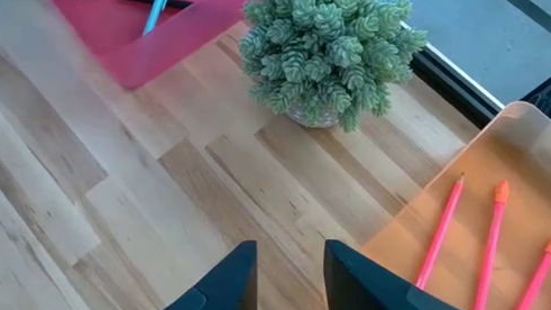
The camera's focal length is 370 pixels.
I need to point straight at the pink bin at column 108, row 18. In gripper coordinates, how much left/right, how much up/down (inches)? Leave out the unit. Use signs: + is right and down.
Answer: (-7.3, -3.8)
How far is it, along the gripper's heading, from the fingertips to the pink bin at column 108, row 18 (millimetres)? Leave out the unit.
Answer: 362
